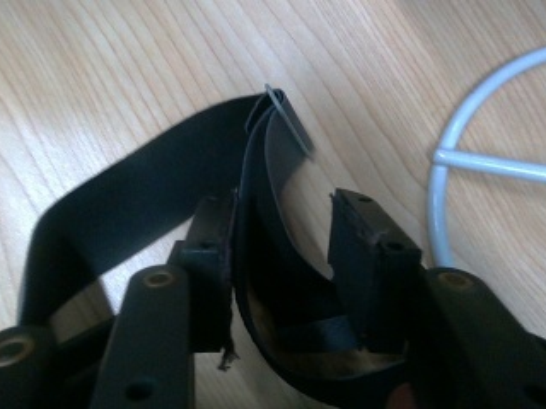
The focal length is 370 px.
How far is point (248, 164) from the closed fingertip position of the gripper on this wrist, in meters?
0.023

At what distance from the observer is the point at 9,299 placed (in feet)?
0.384

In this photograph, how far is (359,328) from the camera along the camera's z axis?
0.080m

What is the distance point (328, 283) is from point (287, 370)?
26mm

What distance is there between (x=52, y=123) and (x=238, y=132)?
2.78 inches

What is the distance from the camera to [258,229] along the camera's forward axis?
0.323 ft

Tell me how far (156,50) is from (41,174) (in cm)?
6.2

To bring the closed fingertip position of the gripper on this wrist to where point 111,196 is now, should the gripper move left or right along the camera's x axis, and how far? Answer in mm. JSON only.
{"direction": "left", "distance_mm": 48}

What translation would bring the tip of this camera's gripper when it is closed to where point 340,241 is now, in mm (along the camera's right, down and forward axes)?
(16, 3, -19)

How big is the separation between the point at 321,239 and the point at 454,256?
4.5 centimetres

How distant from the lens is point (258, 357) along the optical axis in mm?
108

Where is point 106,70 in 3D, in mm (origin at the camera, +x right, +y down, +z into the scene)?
(-62, -50, 134)

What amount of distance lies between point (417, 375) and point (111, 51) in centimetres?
14.1

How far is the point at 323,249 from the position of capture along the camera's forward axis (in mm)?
127

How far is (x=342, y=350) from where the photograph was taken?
9.8 cm

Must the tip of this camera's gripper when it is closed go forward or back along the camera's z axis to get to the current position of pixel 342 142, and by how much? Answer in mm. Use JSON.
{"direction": "forward", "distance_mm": 22}

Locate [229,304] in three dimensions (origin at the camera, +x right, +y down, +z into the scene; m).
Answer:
(-0.009, 0.021, 0.079)

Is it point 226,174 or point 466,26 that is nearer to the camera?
point 226,174

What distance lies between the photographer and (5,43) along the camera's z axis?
0.438 ft

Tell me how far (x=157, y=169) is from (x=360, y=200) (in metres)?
0.059

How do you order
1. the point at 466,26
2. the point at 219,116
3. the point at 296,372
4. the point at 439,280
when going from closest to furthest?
1. the point at 439,280
2. the point at 296,372
3. the point at 219,116
4. the point at 466,26

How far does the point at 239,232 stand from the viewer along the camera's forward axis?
9.3 cm

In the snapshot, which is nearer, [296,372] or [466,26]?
[296,372]

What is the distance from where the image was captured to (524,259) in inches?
5.17

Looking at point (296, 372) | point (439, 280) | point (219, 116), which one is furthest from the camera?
point (219, 116)

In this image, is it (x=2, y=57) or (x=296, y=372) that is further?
(x=2, y=57)

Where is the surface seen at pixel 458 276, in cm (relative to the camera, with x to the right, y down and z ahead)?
(3.4, 1.3, 7.1)
